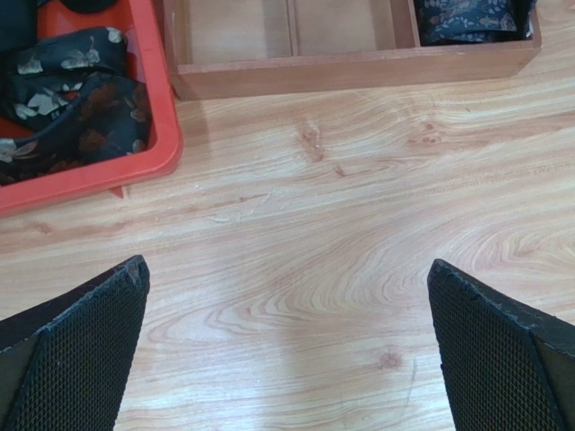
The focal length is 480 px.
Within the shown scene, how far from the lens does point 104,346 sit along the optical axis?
0.372 ft

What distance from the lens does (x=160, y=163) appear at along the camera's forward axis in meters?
0.290

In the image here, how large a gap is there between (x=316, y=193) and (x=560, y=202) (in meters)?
0.187

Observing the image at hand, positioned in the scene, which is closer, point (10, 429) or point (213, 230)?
point (10, 429)

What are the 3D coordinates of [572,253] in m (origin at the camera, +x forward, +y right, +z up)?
(0.360, 0.214, -0.028)

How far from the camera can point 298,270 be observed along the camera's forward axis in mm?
357

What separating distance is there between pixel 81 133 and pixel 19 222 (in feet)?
0.295

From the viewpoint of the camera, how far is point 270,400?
0.345m

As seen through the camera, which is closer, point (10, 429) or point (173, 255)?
point (10, 429)

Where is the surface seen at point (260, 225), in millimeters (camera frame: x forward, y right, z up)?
(362, -21, -7)

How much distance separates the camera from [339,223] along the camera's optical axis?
362 mm

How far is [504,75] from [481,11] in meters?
0.075

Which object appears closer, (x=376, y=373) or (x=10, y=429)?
(x=10, y=429)

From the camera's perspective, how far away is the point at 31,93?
35.7 cm

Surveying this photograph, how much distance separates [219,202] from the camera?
36.4cm

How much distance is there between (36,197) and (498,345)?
0.901ft

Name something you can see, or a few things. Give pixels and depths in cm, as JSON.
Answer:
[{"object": "light wooden table", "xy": [477, 213], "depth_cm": 36.4}, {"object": "red rectangular plastic bin", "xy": [167, 102], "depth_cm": 29.4}]

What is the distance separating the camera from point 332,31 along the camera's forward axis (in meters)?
0.382
